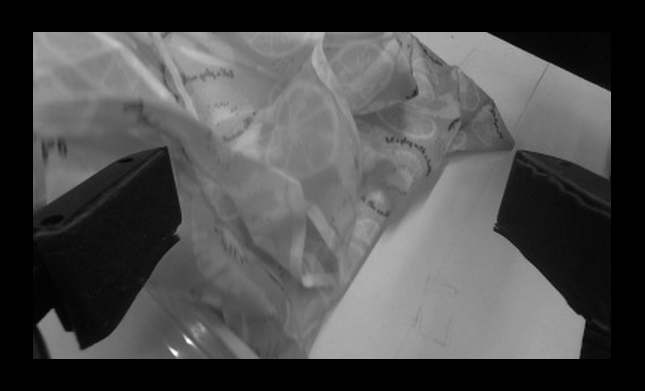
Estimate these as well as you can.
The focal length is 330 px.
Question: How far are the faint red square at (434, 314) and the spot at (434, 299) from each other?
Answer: 0.4 inches

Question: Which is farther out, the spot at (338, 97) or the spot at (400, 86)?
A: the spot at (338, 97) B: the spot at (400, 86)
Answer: B: the spot at (400, 86)

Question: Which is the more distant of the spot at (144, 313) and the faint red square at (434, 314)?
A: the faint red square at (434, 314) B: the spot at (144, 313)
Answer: A: the faint red square at (434, 314)

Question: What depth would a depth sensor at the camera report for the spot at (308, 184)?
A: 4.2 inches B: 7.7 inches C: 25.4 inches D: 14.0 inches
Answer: B: 7.7 inches

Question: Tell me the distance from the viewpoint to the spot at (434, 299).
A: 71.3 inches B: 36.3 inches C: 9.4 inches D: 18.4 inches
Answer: C: 9.4 inches

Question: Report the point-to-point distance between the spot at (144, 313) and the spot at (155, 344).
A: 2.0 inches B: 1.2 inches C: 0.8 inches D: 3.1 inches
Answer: C: 0.8 inches

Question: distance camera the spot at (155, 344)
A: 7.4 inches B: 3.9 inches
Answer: A: 7.4 inches

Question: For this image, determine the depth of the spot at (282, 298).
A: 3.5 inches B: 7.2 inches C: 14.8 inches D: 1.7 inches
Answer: B: 7.2 inches

